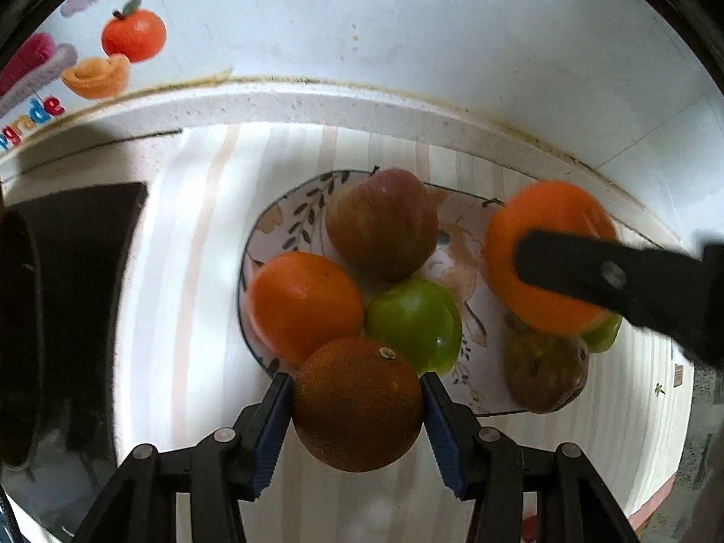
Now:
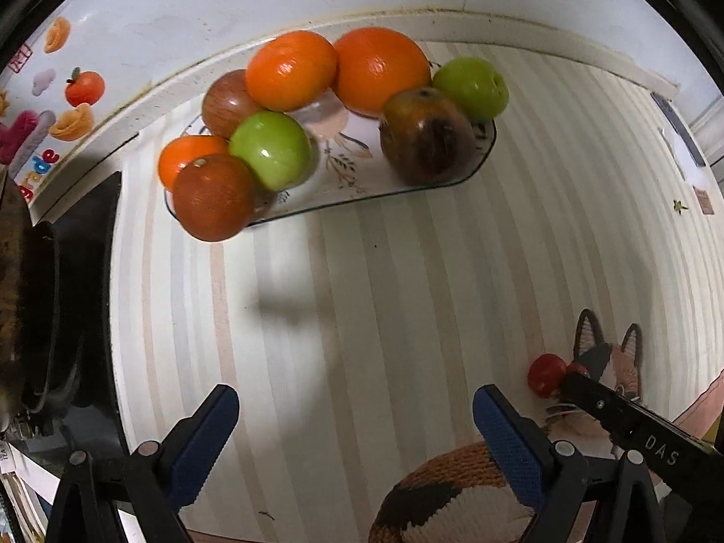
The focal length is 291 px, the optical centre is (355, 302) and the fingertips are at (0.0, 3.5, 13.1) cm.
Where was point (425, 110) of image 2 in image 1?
[576, 372]
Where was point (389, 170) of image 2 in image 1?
[499, 376]
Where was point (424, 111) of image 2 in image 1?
[574, 373]
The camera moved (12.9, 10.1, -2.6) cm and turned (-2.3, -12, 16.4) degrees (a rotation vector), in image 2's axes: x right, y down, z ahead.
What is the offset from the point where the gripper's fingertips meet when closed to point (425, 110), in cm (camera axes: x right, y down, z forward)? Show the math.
Match in image 1: (576, 372)
Lens distortion: too large to triangulate
Depth by eye ≈ 13.1 cm
Right of the camera ≈ 3.8 cm
Down from the camera ≈ -10.5 cm
Offset = (right, down, depth) - fingertips = (3.8, -10.5, 13.1) - (0.0, 3.5, 13.1) = (3.8, -14.0, 0.0) cm
Would the fingertips close on that exact spot? no
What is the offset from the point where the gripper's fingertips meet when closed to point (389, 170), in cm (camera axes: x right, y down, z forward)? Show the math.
Match in image 1: (499, 376)
Lens distortion: too large to triangulate
Depth by eye ≈ 19.6 cm
Right of the camera ≈ 2.5 cm
Down from the camera ≈ -9.6 cm
Offset = (right, down, depth) - fingertips = (2.5, -9.6, 19.6) - (0.0, 3.5, 13.1) = (2.5, -13.1, 6.5) cm
Would the fingertips close on that exact spot? no
